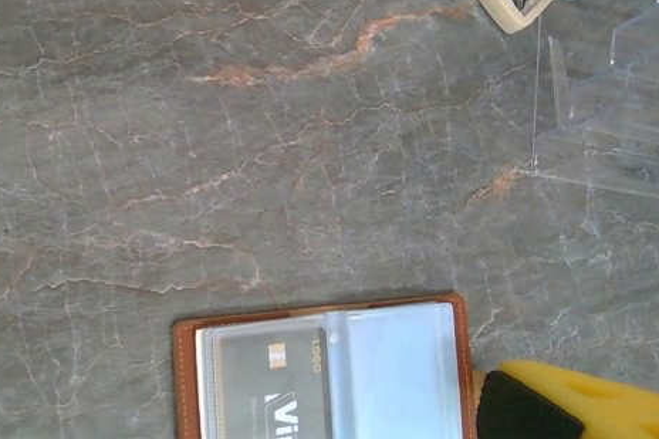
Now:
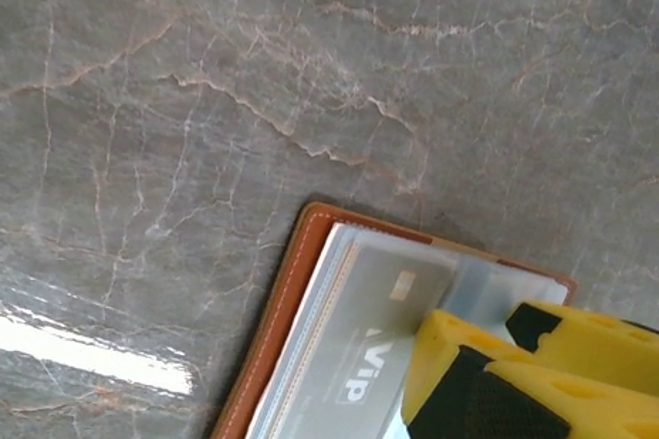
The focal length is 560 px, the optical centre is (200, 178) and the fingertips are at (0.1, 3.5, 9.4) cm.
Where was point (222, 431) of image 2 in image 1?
out of view
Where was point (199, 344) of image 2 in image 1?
out of view
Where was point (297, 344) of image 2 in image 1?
[210, 423]
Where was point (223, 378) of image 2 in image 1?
out of view
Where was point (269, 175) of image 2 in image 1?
[137, 317]
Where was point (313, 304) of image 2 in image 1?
[207, 390]
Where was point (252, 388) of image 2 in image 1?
out of view
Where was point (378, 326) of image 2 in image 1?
[273, 391]
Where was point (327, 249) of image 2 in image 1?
[199, 350]
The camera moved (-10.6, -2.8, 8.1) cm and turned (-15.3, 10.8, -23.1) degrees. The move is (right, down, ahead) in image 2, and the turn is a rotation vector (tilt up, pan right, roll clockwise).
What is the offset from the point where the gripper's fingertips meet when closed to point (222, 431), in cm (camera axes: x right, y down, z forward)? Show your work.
In image 1: out of view, so can't triangulate
Depth: about 18.7 cm
Right of the camera = (x - centre x) * depth / focal length = (222 - 200) * 18.7 / 560 = 0.7 cm
Down from the camera = (y - centre y) * depth / focal length = (431 - 178) * 18.7 / 560 = 8.4 cm
Offset = (right, down, depth) - fingertips = (0.7, 8.4, 18.7) - (0.1, 3.5, 9.4) = (0.6, 4.9, 9.3) cm
Between the fingers? no
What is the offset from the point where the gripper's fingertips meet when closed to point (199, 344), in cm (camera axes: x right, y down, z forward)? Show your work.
In image 1: out of view, so can't triangulate
Depth: about 18.0 cm
Right of the camera = (x - centre x) * depth / focal length = (199 - 200) * 18.0 / 560 = 0.0 cm
Down from the camera = (y - centre y) * depth / focal length = (344 - 178) * 18.0 / 560 = 5.3 cm
Offset = (right, down, depth) - fingertips = (0.0, 5.3, 18.0) - (0.1, 3.5, 9.4) = (-0.1, 1.8, 8.6) cm
Between the fingers? no
